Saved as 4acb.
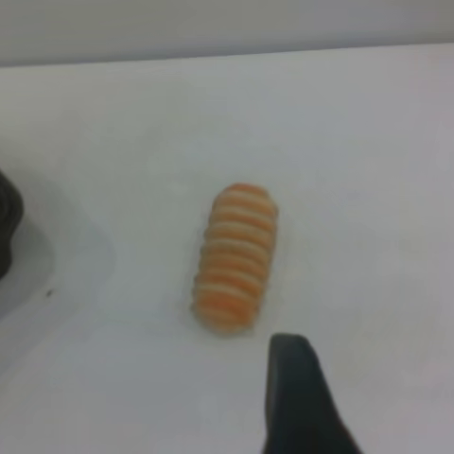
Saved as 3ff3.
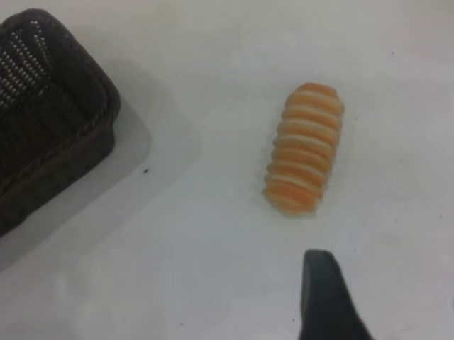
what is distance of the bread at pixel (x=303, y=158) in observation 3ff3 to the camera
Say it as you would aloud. sixteen inches
